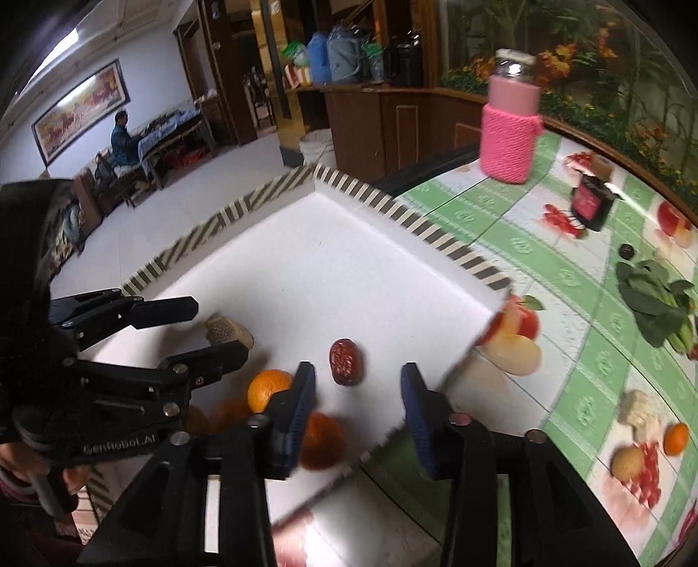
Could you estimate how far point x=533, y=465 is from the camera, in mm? 51 millimeters
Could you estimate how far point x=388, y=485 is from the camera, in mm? 124 millimeters
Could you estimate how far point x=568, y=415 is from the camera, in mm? 128 millimeters
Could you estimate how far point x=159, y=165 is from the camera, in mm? 2564 millimeters
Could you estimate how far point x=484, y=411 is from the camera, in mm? 144 millimeters
